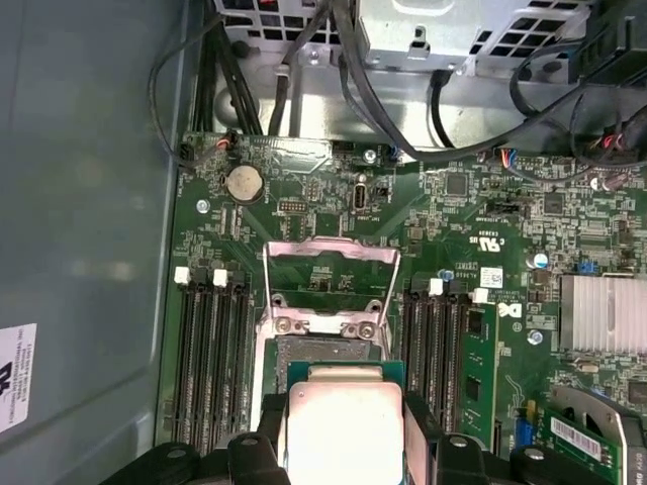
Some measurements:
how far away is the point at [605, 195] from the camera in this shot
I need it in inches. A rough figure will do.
9 inches.

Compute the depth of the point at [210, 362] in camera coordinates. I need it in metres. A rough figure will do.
0.22 metres.

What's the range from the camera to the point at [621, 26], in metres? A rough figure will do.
0.16 metres.

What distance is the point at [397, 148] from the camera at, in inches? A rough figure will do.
8 inches.

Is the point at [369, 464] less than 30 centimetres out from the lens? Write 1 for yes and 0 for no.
1

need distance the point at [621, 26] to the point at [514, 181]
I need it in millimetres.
89 millimetres.

